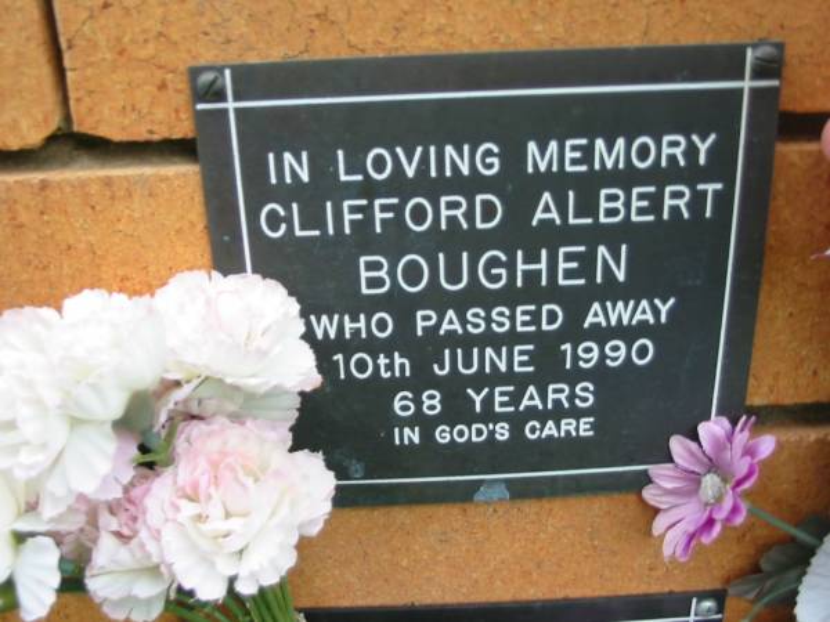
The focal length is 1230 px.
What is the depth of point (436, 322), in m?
0.445
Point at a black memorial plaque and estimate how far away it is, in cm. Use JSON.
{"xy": [502, 255], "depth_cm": 43.6}
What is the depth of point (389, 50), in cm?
41.8
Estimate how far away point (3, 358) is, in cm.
36.8
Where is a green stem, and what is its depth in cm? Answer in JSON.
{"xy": [786, 527], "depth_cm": 45.9}
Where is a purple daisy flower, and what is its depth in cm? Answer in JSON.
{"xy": [704, 484], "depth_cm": 46.1}
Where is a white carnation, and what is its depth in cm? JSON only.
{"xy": [237, 505], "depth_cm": 37.4}
